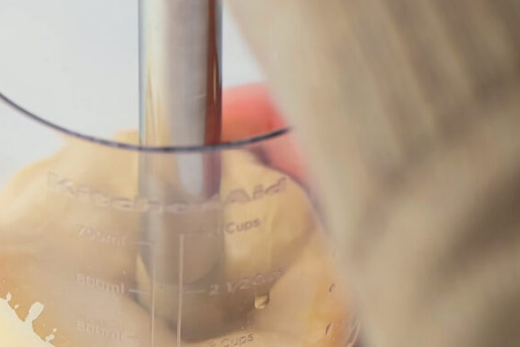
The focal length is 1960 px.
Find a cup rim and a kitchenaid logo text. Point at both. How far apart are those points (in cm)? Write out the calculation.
Cup rim: pixel (3, 95), depth ~ 49.5 cm
Kitchenaid logo text: pixel (156, 203), depth ~ 49.4 cm
Difference across the image ~ 4.7 cm
Depth difference = 49.5 - 49.4 = 0.1 cm
Straight-line distance = sqrt(difference across the image**2 + depth difference**2) = sqrt(4.7**2 + 0.1**2) = 4.7 cm
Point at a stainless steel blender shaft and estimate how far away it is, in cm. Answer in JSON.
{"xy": [181, 126], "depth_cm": 51.6}
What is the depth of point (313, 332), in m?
0.537
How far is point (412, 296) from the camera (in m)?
0.330
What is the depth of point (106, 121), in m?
0.603
